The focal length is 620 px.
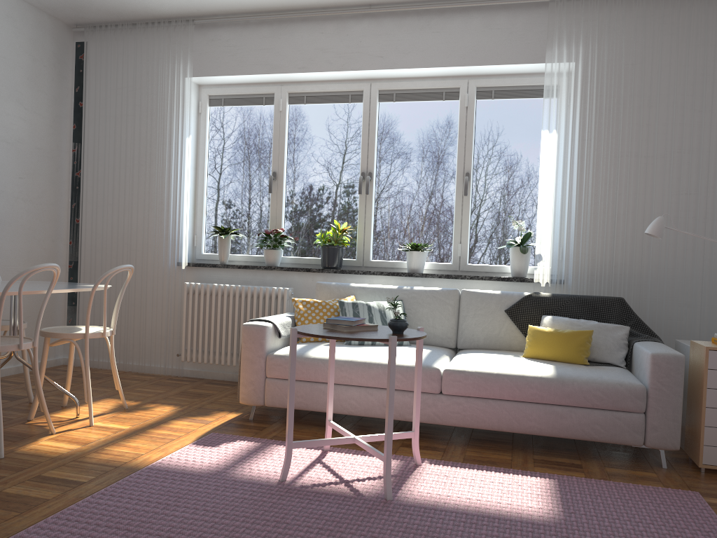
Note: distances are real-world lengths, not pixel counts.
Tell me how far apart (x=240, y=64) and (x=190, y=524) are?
376 centimetres

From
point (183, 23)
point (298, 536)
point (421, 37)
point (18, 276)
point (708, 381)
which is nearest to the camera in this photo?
point (298, 536)

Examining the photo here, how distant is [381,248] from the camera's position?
4.94m

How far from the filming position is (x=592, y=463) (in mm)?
3227

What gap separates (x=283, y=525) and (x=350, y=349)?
1583 mm

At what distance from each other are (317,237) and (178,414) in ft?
5.62

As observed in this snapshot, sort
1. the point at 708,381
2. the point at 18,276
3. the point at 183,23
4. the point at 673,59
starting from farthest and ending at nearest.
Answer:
the point at 183,23
the point at 673,59
the point at 708,381
the point at 18,276

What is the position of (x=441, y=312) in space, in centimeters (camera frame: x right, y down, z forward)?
(56, 22, 418)

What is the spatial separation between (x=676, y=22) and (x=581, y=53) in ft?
1.97

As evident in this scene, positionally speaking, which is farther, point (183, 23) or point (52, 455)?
point (183, 23)

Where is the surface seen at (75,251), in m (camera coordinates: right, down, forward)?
(-2.45, -0.24, 5.39)

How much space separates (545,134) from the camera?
4303mm

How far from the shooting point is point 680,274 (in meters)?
4.08

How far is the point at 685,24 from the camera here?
4039mm

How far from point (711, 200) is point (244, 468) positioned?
131 inches

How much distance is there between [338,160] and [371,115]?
44 cm

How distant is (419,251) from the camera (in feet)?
15.2

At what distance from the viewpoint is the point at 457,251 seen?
4744 millimetres

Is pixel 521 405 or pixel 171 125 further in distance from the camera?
pixel 171 125

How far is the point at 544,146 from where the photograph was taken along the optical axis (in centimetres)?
431

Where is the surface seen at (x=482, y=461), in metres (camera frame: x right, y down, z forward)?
(0.63, 0.93, 3.17)

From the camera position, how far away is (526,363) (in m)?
3.52

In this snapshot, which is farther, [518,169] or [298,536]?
[518,169]
